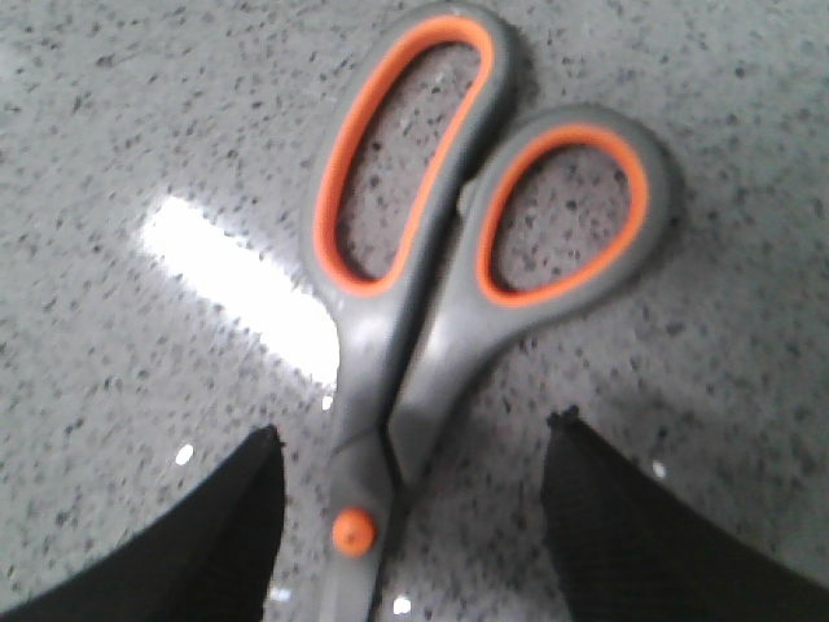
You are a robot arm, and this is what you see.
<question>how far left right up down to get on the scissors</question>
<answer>Left 0.002 m and up 0.006 m.</answer>
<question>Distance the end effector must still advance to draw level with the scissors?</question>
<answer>0.033 m.</answer>
